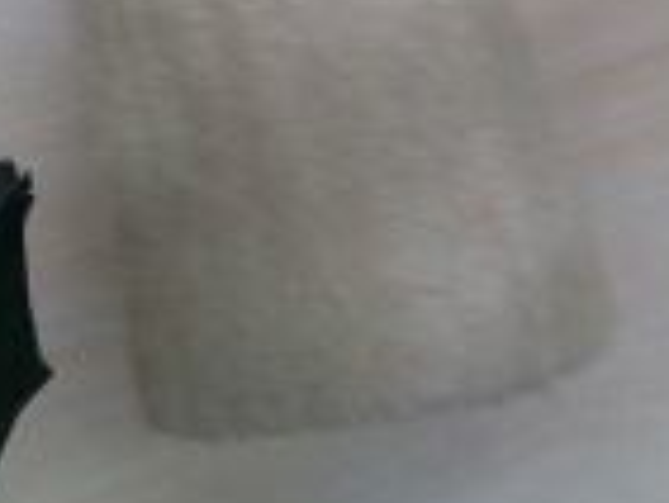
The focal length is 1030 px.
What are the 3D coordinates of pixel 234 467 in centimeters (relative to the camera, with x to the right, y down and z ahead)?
(-1.8, 3.8, 18.8)

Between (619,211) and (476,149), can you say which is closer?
(476,149)

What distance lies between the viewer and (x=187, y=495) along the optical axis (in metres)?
0.187

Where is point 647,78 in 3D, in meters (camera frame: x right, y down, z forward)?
(0.058, -0.032, 0.191)

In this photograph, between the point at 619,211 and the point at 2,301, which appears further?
the point at 619,211

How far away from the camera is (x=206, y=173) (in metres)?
0.119

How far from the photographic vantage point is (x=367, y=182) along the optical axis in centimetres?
11.6

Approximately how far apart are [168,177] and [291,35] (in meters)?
0.023

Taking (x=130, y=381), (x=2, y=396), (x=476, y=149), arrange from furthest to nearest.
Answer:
(x=130, y=381) → (x=476, y=149) → (x=2, y=396)

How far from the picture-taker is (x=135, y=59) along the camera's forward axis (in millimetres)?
120

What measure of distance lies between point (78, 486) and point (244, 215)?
85mm

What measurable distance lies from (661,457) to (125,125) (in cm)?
13.6

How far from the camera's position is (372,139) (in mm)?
115

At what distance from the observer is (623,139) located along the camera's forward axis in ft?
0.633

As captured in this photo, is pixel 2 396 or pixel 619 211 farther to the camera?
pixel 619 211

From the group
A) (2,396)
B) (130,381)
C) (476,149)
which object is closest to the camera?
(2,396)

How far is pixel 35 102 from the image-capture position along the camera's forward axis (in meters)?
0.166

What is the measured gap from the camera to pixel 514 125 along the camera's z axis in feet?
0.403

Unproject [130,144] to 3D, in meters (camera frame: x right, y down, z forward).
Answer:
(-0.025, -0.013, 0.124)

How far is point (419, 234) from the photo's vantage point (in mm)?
117

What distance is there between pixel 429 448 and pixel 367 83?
10.0 cm

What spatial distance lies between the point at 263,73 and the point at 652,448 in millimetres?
131
